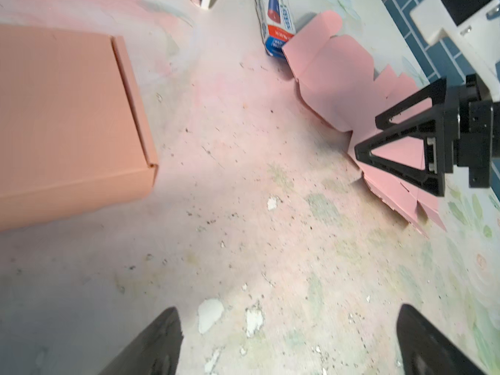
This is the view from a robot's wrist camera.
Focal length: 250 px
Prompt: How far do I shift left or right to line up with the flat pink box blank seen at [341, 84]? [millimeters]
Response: Right 92 mm

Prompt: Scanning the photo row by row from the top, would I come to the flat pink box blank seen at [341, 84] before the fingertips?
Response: Yes

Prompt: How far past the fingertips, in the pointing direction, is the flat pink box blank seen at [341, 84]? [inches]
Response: 13.8 in

